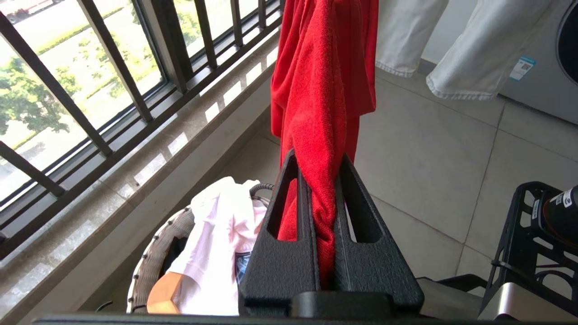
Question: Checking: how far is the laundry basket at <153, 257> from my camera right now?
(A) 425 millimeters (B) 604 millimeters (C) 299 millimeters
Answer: B

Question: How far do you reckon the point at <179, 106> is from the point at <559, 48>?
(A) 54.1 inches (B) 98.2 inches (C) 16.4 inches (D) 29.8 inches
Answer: A

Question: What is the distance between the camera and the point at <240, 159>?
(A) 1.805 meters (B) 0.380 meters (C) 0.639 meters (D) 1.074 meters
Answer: D

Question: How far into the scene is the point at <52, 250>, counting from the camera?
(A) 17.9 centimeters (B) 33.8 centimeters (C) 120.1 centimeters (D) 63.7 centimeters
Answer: D

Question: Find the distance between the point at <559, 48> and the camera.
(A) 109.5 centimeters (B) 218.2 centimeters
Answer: A

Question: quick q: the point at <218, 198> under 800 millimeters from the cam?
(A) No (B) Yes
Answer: B

